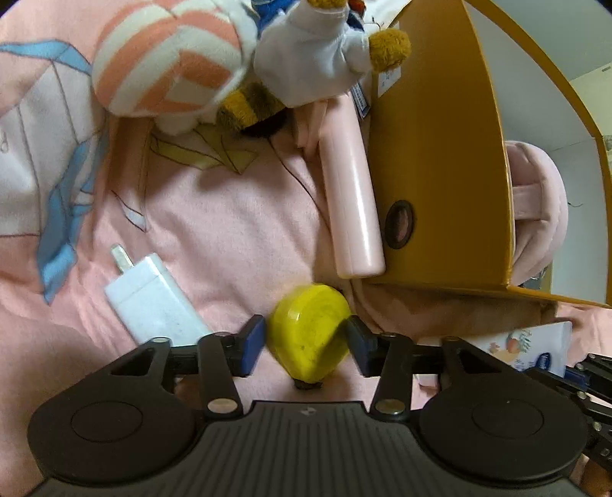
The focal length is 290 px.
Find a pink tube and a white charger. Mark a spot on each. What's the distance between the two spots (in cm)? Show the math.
Pink tube: pixel (354, 216), depth ≈ 14.1 cm
White charger: pixel (145, 297), depth ≈ 10.7 cm
Offset in the image plane ≈ 9.9 cm
Depth offset = 14.1 - 10.7 = 3.4 cm
Straight-line distance = √(offset in the image plane² + depth offset²) = √(9.9² + 3.4²) = 10.5 cm
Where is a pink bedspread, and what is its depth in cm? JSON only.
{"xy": [236, 239], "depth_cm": 13.7}
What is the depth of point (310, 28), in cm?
8.6
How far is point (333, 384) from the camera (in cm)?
14.4
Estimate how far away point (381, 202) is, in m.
0.162
